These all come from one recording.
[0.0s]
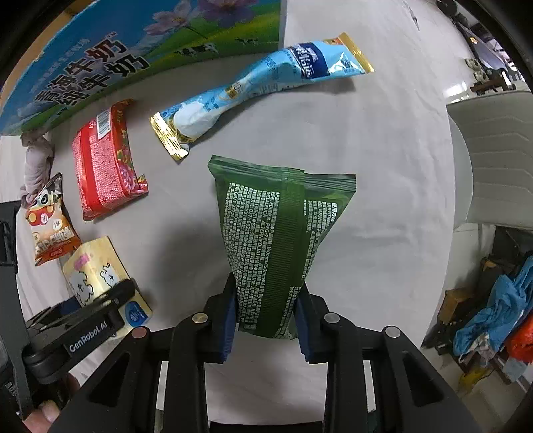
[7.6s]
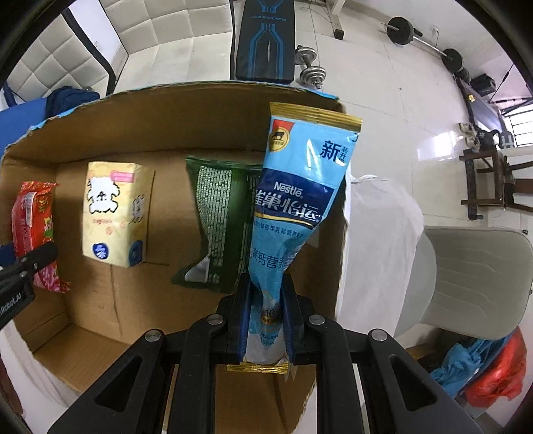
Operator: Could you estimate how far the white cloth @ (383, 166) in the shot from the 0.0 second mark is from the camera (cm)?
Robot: 13.5 centimeters.
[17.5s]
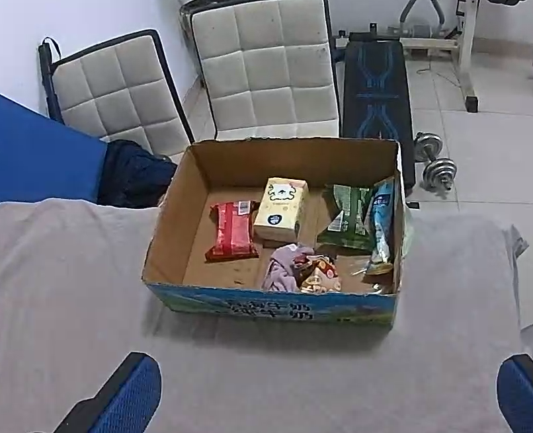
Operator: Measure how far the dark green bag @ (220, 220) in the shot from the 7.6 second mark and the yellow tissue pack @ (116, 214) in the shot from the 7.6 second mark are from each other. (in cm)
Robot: 9.0 centimeters.
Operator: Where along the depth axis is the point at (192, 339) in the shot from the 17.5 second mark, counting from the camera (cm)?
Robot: 56.3 centimeters.
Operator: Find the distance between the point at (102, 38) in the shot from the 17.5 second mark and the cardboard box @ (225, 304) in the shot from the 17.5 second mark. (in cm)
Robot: 126.6 centimeters.
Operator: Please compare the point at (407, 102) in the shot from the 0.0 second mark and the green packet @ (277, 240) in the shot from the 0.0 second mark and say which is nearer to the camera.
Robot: The green packet @ (277, 240) in the shot from the 0.0 second mark.
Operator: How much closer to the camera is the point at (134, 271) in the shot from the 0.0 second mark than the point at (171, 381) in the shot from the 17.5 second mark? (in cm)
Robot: 38.1 centimeters.
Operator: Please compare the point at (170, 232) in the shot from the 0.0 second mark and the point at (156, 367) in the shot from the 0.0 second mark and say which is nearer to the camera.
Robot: The point at (156, 367) in the shot from the 0.0 second mark.
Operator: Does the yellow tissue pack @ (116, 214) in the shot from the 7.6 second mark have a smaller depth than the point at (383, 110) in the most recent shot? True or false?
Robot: True.
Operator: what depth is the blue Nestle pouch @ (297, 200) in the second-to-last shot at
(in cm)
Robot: 8.1 centimeters.
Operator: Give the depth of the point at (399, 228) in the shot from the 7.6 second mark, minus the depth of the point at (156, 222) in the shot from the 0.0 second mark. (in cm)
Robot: 6.7 centimeters.
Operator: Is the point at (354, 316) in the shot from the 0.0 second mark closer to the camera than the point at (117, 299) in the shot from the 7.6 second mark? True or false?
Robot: True.
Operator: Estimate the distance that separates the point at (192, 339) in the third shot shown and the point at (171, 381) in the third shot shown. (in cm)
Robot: 6.9 centimeters.
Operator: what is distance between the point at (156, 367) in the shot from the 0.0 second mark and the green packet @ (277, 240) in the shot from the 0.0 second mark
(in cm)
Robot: 7.6 centimeters.
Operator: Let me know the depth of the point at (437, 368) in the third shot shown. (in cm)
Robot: 46.5 centimeters.
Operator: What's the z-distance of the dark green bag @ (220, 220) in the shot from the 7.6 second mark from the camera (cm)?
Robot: 15.3 centimeters.
